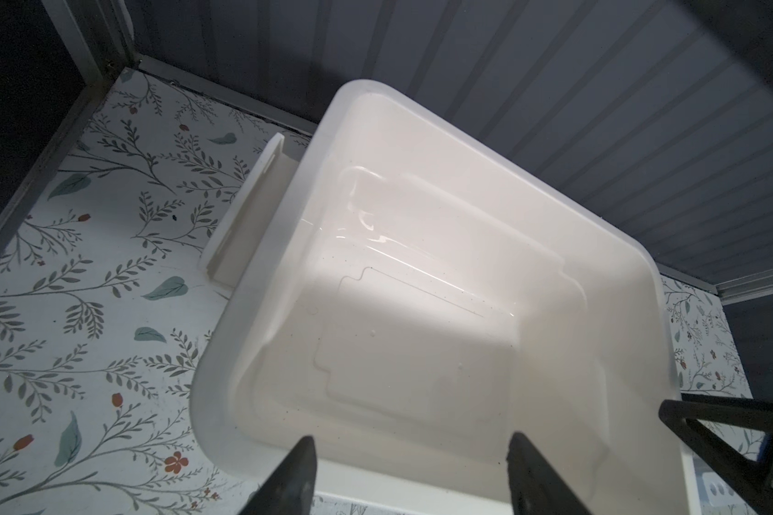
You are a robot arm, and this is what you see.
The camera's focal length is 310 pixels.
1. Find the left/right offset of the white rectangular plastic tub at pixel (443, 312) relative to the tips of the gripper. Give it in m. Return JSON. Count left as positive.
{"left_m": -0.043}
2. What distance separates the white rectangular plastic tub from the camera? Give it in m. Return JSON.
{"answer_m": 0.381}
